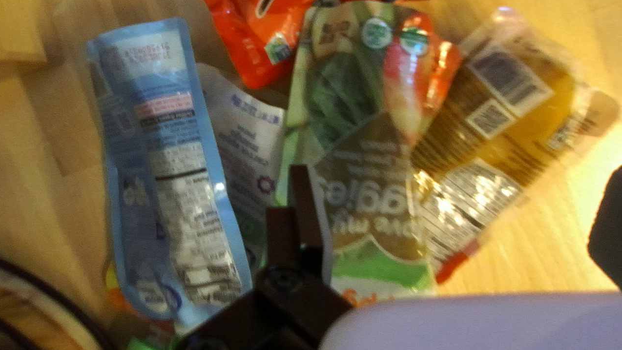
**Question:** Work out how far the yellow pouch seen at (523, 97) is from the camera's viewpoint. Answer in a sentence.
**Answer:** In camera coordinates, the yellow pouch seen at (523, 97) has a depth of 0.204 meters.

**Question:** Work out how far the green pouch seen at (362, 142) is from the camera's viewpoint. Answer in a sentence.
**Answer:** In camera coordinates, the green pouch seen at (362, 142) has a depth of 0.191 meters.

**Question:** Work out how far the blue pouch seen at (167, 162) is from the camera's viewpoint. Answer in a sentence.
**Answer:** In camera coordinates, the blue pouch seen at (167, 162) has a depth of 0.194 meters.

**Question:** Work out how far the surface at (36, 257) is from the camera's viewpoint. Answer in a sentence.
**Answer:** In camera coordinates, the surface at (36, 257) has a depth of 0.251 meters.

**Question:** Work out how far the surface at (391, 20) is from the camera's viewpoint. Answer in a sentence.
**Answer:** In camera coordinates, the surface at (391, 20) has a depth of 0.189 meters.

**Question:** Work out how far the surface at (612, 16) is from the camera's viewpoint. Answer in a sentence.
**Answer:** In camera coordinates, the surface at (612, 16) has a depth of 0.232 meters.

